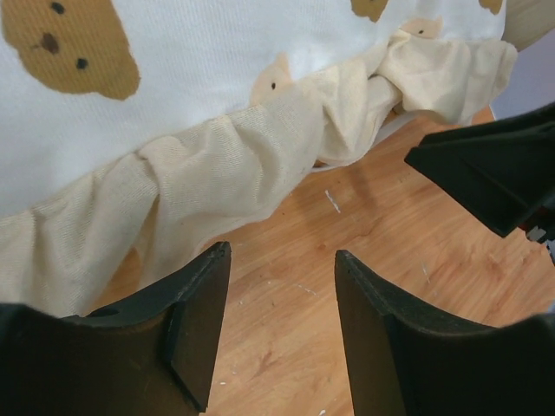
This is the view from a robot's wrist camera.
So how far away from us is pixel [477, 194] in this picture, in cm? 21.8 centimetres
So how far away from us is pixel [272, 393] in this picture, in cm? 26.7 centimetres
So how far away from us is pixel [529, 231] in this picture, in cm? 20.9 centimetres
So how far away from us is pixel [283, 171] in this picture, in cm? 16.0 centimetres
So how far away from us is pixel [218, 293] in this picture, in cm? 12.5 centimetres
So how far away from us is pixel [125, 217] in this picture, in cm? 12.4 centimetres
